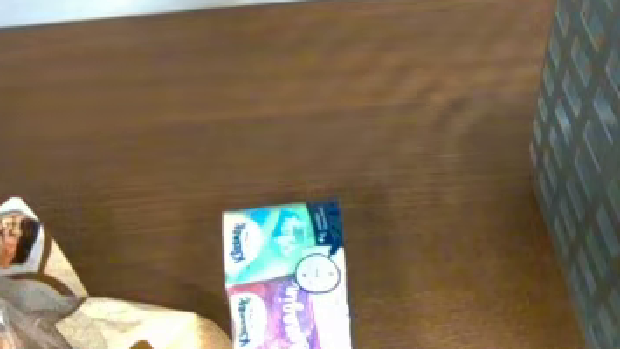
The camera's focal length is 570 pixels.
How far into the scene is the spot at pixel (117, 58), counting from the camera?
55.3 cm
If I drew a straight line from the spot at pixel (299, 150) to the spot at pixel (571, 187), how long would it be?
22.2 cm
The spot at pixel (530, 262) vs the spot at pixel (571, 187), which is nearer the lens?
the spot at pixel (571, 187)
